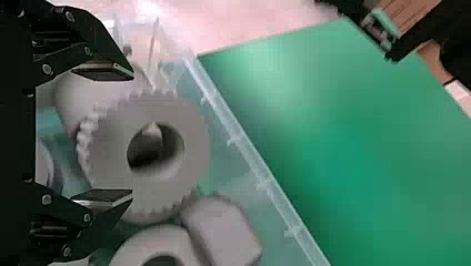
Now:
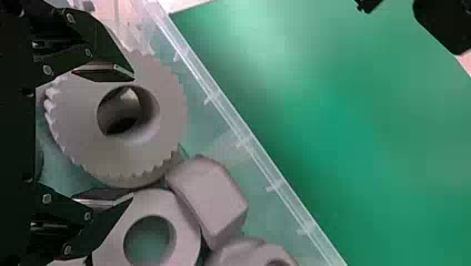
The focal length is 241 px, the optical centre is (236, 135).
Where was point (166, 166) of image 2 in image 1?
[184, 203]
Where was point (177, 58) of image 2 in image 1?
[204, 100]
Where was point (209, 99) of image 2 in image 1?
[232, 140]
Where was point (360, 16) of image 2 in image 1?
[371, 65]
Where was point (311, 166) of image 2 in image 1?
[325, 211]
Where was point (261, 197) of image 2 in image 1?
[277, 242]
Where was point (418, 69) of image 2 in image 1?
[430, 117]
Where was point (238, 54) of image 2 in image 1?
[255, 96]
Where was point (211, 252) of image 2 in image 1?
out of view
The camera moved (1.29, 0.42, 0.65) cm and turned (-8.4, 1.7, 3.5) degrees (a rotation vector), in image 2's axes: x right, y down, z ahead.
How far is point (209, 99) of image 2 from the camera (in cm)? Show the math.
Match in image 1: (232, 140)
Lens distortion: small
With the camera's turn undone = (232, 140) rotated by (8.4, -1.7, -3.5) degrees = (224, 105)
Disparity in x = 224 - 209 = 15 px
Pixels from centre = 224 - 236 = -12 px
Depth = (focal length * move right - pixels from centre * move ahead) / disparity = (241 * 1.29 - (-12) * 0.65) / 15 = (310.89 - (-7.8)) / 15 = 318.69 / 15 = 21.2 cm
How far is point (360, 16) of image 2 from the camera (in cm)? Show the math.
Match in image 1: (371, 65)
Lens distortion: small
With the camera's turn undone = (371, 65) rotated by (8.4, -1.7, -3.5) degrees = (363, 18)
Disparity in x = 363 - 360 = 3 px, too small to triangulate
Depth by eye: about 56.1 cm
